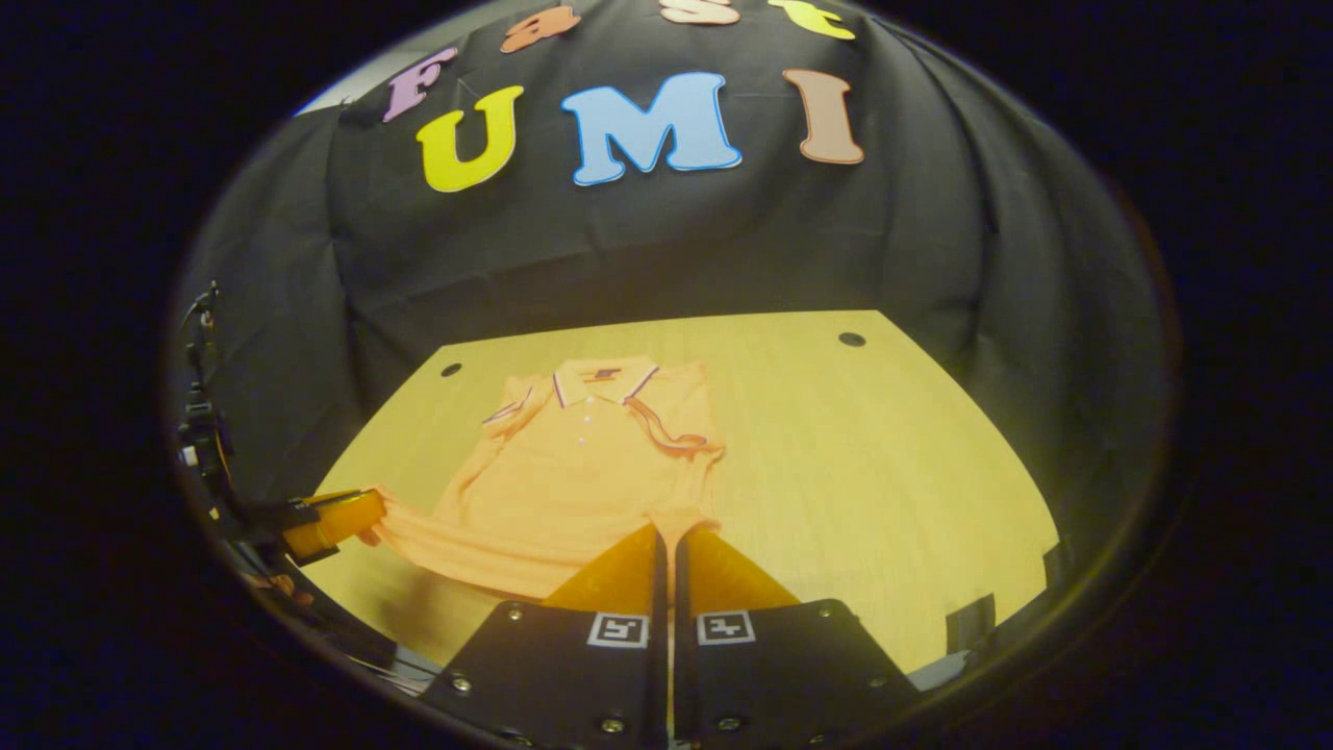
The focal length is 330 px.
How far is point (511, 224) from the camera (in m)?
0.621
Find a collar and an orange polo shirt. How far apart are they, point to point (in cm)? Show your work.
Collar: pixel (627, 371), depth: about 53.9 cm
Orange polo shirt: pixel (595, 456), depth: about 39.0 cm
Difference in the image plane: about 12.6 cm
Depth difference = 53.9 - 39.0 = 14.9 cm
Total distance = sqrt(difference in the image plane^2 + depth difference^2) = sqrt(12.6^2 + 14.9^2) = 19.5 cm
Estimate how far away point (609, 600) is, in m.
0.080
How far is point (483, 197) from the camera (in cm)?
57.6
